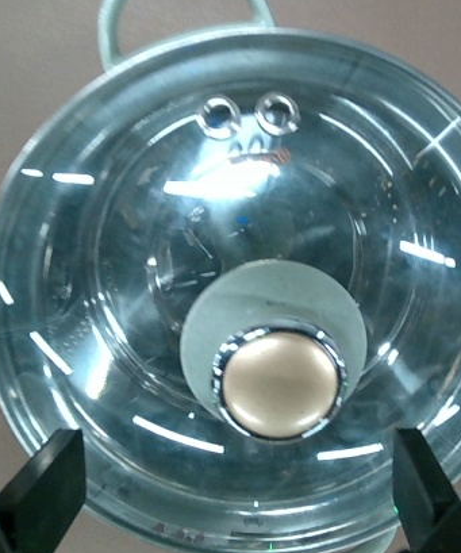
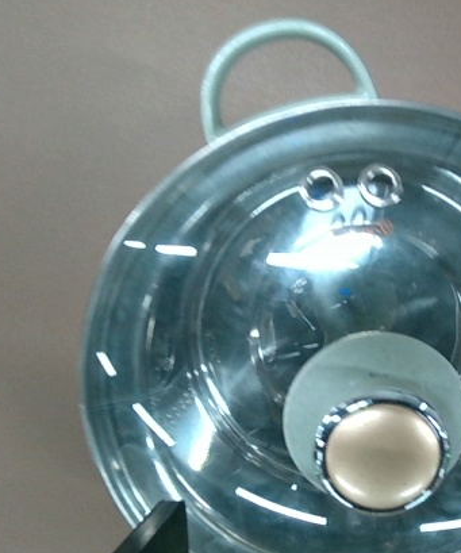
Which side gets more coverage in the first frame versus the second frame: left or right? Right.
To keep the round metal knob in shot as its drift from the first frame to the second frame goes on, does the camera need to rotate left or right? Right.
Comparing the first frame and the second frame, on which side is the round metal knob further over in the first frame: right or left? Left.
